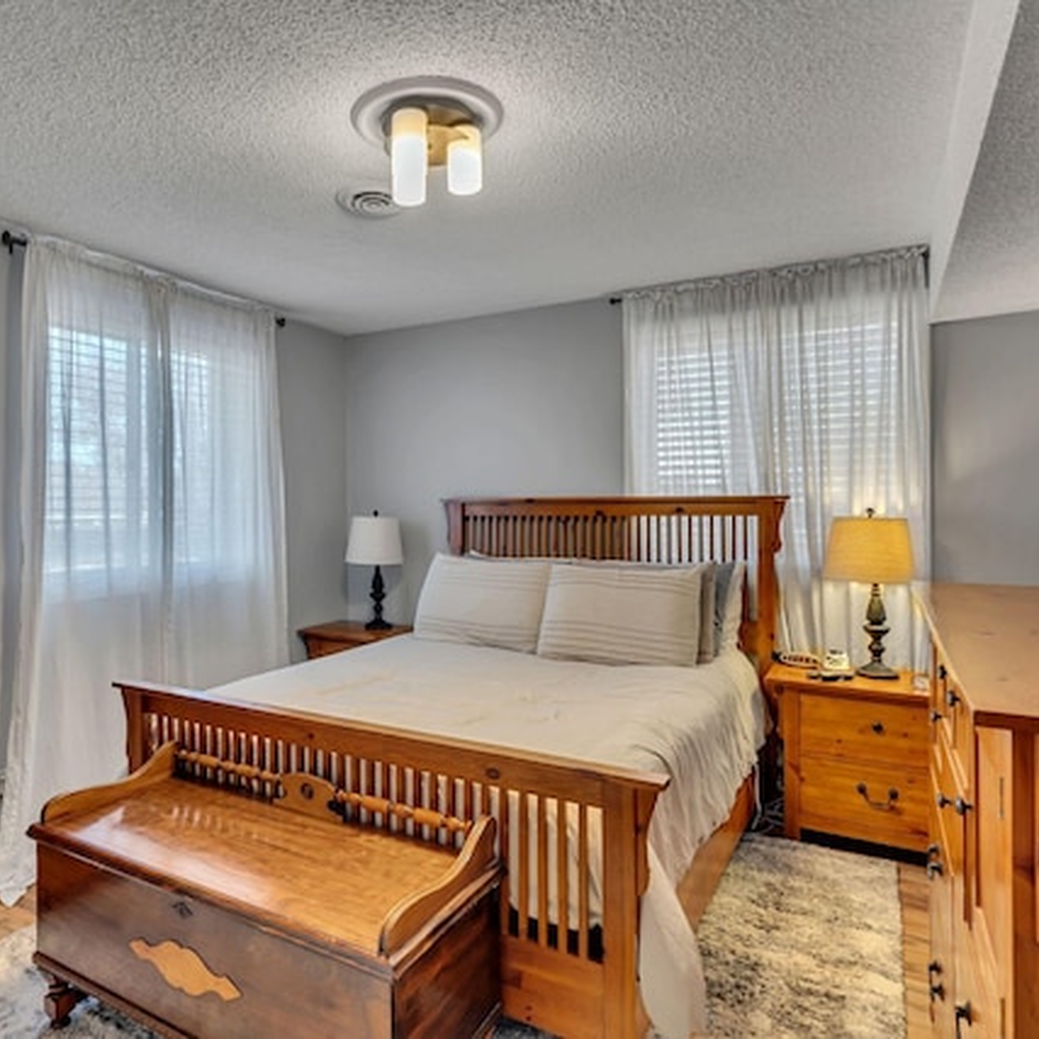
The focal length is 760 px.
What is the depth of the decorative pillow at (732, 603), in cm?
308.8
